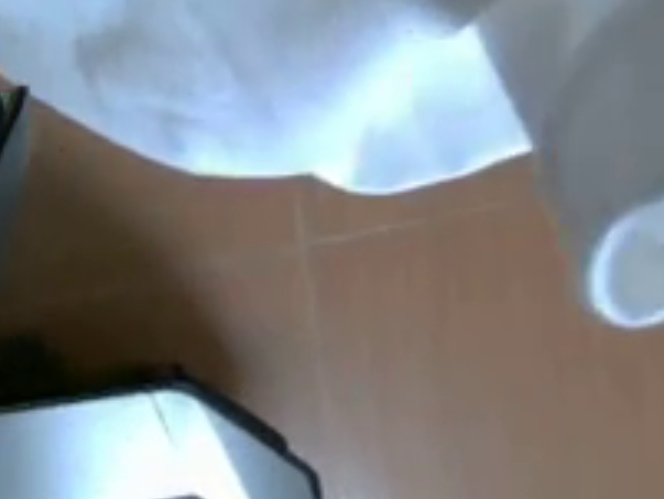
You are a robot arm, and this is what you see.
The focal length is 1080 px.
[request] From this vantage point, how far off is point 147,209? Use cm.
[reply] ~111 centimetres
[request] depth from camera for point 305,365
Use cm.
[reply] ~119 centimetres
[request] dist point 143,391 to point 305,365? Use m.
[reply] ~0.34 metres
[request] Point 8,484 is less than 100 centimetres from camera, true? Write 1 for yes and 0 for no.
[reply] 1
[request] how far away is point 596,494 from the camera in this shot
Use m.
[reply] ~1.33 metres
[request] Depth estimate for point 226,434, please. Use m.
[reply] ~0.90 metres
